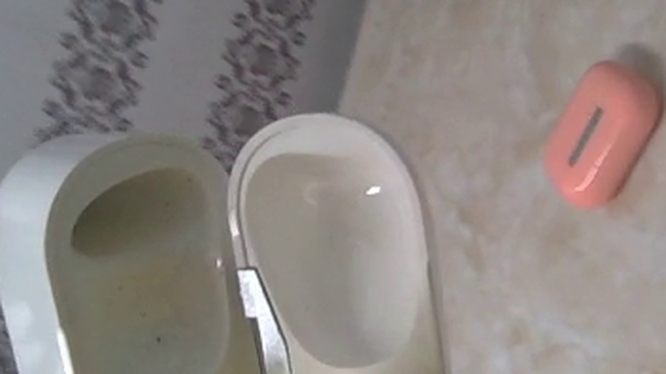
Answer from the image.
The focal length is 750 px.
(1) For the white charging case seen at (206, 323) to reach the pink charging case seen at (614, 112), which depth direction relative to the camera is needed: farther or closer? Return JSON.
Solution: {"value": "farther"}
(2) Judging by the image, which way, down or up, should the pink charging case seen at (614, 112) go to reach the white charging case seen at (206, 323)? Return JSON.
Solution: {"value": "down"}
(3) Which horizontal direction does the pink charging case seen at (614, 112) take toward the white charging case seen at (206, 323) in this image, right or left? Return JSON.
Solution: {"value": "left"}
